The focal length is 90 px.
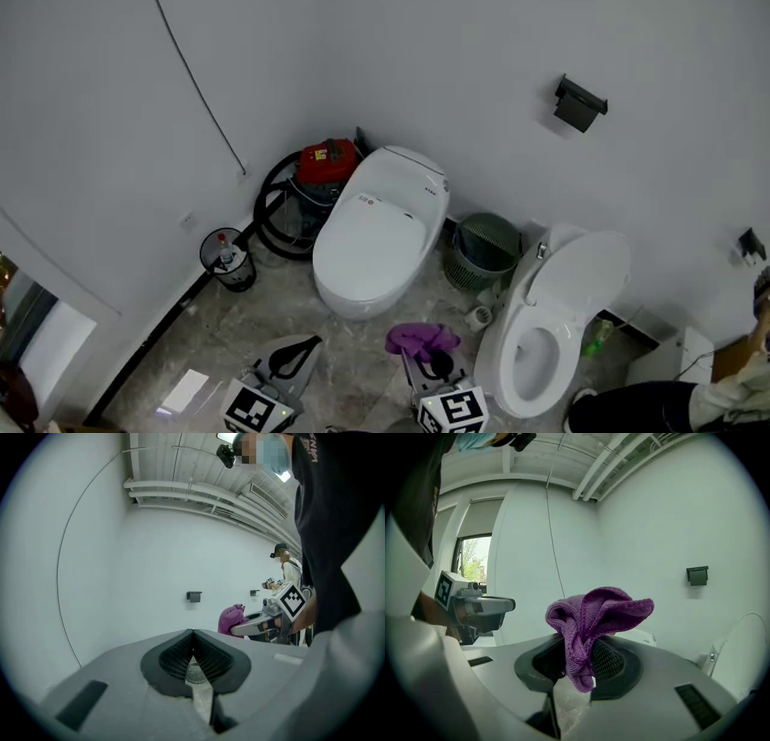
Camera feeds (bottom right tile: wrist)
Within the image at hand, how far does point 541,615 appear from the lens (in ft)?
3.124

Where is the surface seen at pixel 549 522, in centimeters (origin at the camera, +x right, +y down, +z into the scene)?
(-39.3, -85.0, 103.5)

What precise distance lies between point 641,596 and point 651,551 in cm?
49.8

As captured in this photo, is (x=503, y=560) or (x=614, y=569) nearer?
(x=503, y=560)

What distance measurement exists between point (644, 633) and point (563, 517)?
5.463 feet

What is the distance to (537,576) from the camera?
96.2 cm

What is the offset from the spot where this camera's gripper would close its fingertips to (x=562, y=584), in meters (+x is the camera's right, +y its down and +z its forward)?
(-0.190, -0.081, 0.976)

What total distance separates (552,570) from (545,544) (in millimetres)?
334

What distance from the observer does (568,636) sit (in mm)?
76

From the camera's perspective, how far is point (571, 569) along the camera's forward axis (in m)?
1.143

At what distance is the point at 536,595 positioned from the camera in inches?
37.20

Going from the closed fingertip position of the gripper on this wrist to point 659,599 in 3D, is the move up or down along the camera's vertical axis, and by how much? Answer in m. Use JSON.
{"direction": "down", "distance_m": 0.080}

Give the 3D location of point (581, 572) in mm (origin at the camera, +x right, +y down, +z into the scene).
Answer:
(32, -192, 1204)

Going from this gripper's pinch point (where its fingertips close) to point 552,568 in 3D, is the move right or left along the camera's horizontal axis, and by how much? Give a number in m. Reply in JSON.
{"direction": "left", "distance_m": 0.299}

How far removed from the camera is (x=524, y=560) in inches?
35.52

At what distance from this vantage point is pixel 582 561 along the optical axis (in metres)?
1.221

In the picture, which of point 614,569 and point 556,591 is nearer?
point 556,591

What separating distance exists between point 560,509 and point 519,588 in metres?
1.255

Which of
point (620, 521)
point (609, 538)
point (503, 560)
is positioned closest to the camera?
point (503, 560)

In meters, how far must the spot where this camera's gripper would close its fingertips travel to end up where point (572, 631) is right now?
0.032

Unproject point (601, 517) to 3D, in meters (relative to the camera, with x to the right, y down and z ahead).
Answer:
(0.408, -1.249, 1.369)

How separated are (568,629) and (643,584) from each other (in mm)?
1088

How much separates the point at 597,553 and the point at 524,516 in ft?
3.765

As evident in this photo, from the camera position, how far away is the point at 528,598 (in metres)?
0.905

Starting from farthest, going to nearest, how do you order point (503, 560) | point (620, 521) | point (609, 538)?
1. point (609, 538)
2. point (620, 521)
3. point (503, 560)

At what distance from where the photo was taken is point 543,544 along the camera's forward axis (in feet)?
3.295

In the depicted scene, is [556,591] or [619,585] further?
[619,585]
